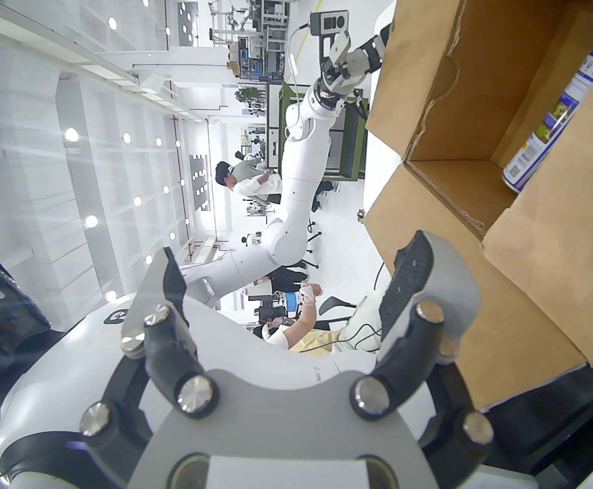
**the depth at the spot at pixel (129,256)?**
Approx. 5018 mm

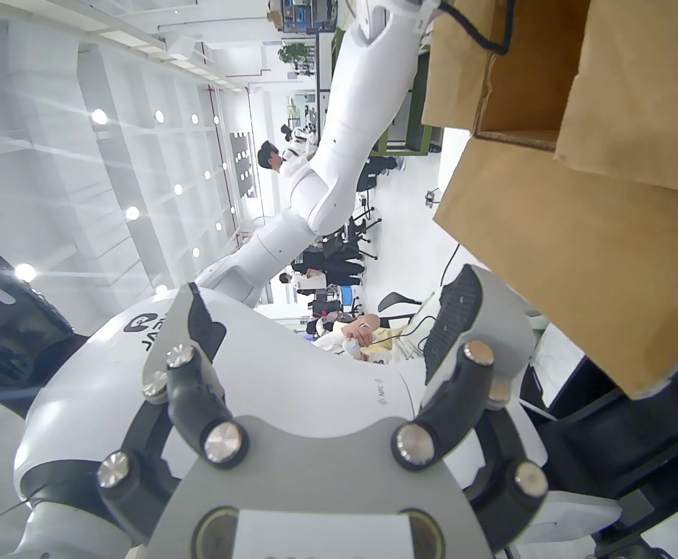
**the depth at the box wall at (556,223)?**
Approx. 198 mm

